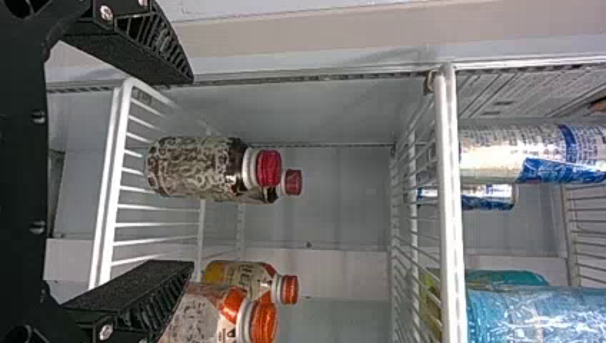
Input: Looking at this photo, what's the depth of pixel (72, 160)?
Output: 0.677 metres
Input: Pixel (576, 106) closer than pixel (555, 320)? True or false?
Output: False
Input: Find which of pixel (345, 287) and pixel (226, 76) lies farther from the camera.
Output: Pixel (345, 287)
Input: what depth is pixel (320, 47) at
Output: 0.250 metres
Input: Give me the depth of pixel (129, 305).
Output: 0.113 metres
